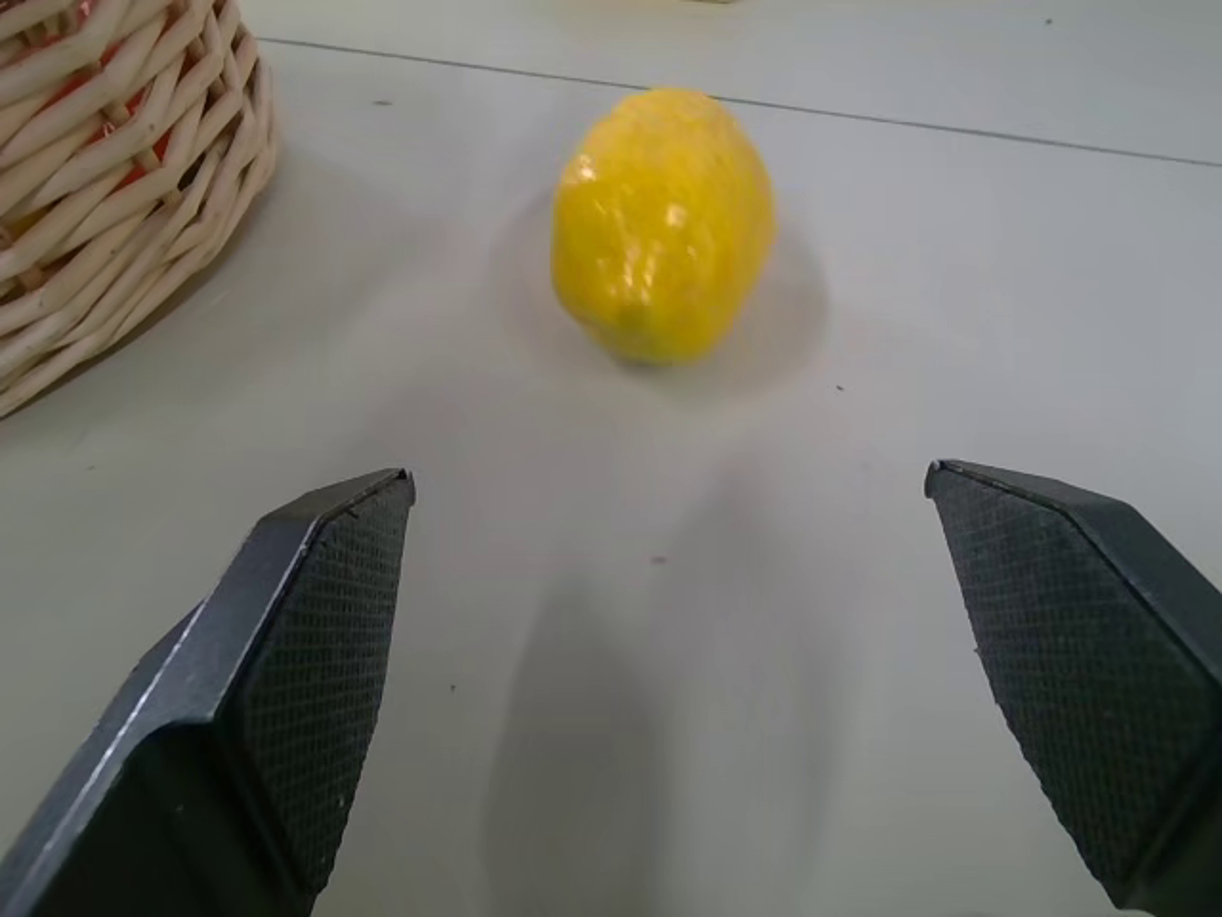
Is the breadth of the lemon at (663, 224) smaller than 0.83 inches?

no

